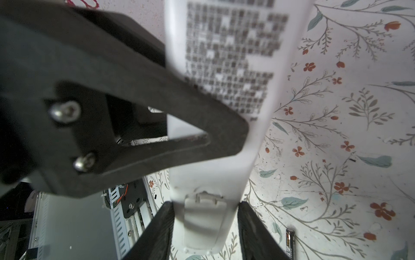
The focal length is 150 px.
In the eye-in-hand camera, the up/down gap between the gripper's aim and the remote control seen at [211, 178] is 1.1 inches up.
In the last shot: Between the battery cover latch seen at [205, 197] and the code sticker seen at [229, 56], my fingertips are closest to the battery cover latch.
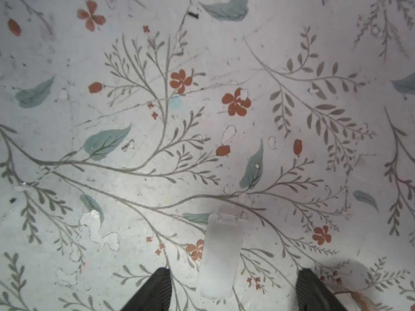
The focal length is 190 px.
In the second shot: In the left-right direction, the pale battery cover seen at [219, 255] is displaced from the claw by 0.3 inches left.
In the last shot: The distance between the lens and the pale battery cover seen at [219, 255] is 5.4 inches.
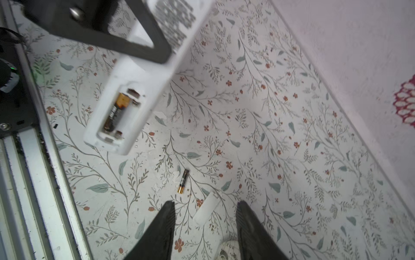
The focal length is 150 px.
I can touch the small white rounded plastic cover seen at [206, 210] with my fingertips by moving 0.1 inches right, 7.2 inches down and 5.0 inches forward.
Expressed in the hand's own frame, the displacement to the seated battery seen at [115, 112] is 3.5 inches left, 1.3 inches up and 3.0 inches forward.
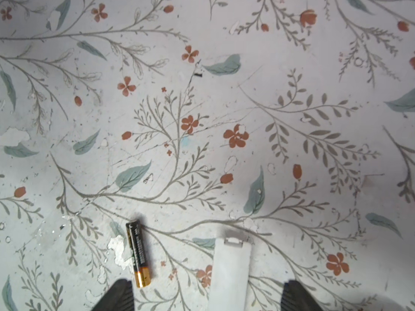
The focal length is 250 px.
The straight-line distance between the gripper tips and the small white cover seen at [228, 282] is 3.3 inches.
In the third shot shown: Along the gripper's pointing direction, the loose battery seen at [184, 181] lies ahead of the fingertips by 6.0 inches.
